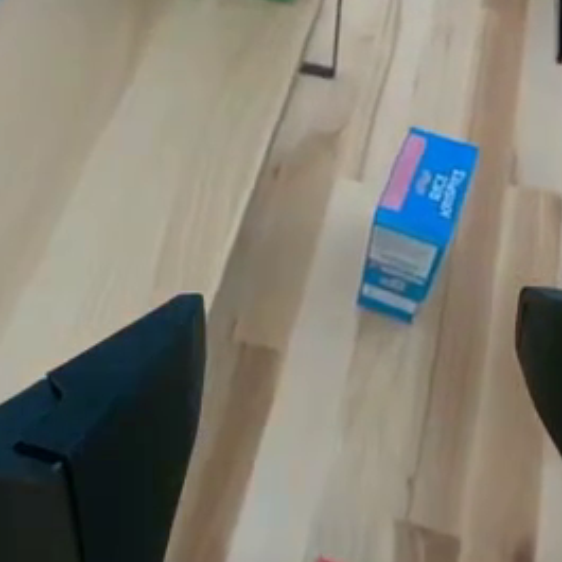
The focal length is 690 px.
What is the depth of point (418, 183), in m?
0.39
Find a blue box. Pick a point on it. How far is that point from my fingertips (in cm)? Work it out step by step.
Where the fingertips would meet: pixel (358, 323), depth: about 11.0 cm
Blue box: pixel (418, 211), depth: about 38.5 cm
Ahead = object depth - fingertip depth = 38.5 - 11.0 = 27.5 cm
Right of the fingertips: about 5.9 cm
Down from the fingertips: about -1.5 cm
Straight-line distance = sqrt(ahead^2 + right^2 + down^2) = sqrt(27.5^2 + 5.9^2 + (-1.5)^2) = 28.2 cm
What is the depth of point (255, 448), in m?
0.43
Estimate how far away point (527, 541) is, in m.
0.40
